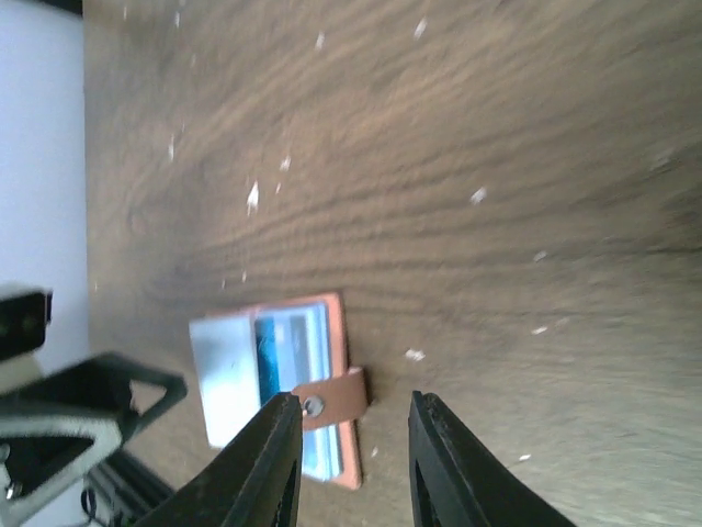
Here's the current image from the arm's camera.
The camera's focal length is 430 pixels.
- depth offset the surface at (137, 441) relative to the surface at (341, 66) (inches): 10.2
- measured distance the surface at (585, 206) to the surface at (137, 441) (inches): 20.8
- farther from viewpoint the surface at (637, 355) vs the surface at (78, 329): surface at (78, 329)
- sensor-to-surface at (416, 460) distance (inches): 3.4
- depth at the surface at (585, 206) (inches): 5.8
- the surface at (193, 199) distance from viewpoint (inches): 14.8
